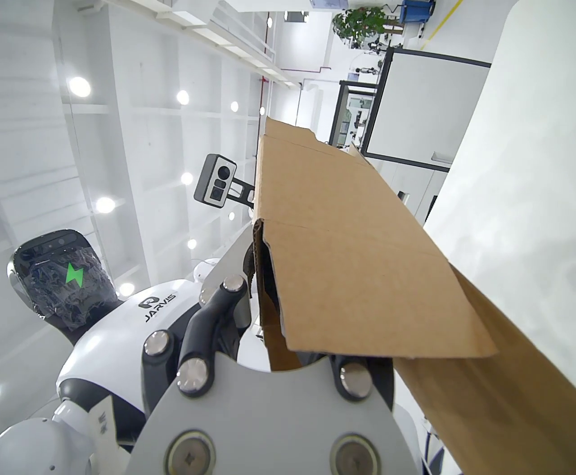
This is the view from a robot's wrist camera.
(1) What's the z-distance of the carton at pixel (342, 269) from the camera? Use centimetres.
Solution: 8.2
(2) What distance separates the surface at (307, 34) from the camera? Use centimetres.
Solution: 584.8
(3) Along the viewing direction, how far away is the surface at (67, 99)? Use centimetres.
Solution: 299.1
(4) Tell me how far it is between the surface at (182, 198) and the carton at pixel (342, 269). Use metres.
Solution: 5.404
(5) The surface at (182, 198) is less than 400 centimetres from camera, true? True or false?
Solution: false
